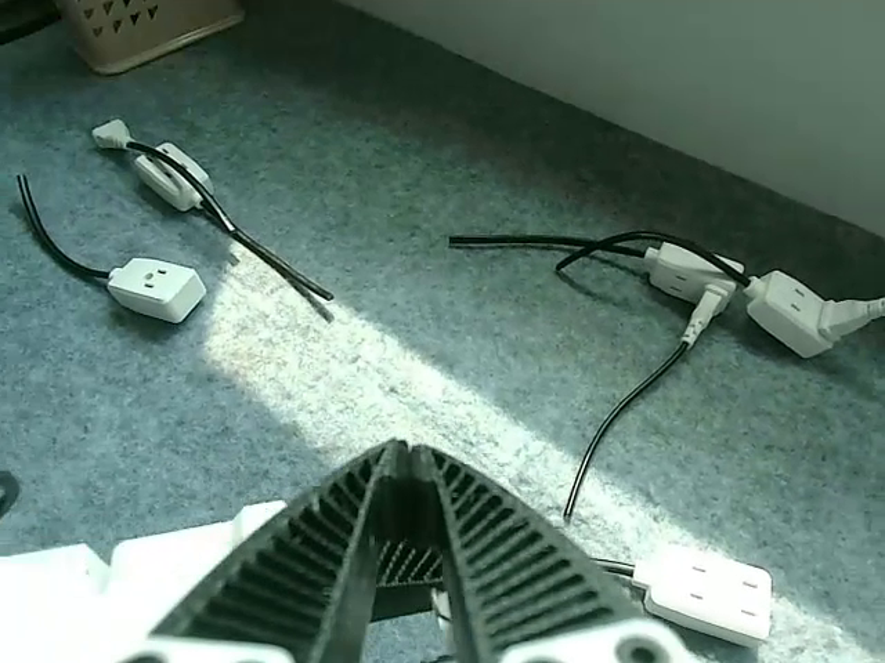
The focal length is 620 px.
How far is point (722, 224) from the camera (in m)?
0.429
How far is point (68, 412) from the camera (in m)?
0.338
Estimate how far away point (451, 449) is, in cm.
32.9
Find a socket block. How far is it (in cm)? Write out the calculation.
Position in the image: (705, 590)
Edge pixels: (692, 629), (716, 553)
Size in the image = sqrt((716 - 692)^2 + (629 - 553)^2) = 80 px
Real size ≈ 3.4 cm
Depth = focal length * real size / size in the image = 620 * 3.4 / 80 = 26.4 cm
